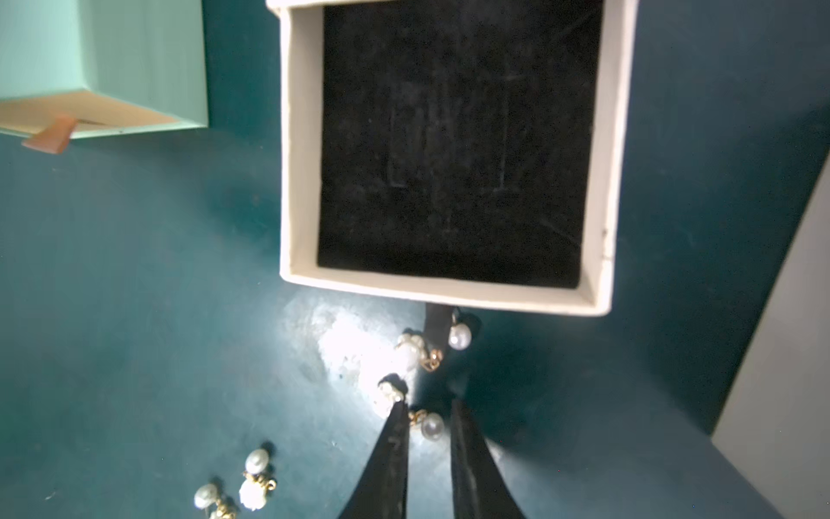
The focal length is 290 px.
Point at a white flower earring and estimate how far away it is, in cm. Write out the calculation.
Position in the image: (257, 483)
Edge pixels: (244, 477), (276, 483)
Size in the image = √((276 − 244)² + (483 − 477)²) = 33 px
True size ≈ 1.3 cm
Depth = focal length × true size ÷ size in the image = 290 × 1.3 ÷ 33 = 11.4 cm
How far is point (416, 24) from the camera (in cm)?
8.1
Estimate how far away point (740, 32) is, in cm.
7.9
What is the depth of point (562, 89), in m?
0.08
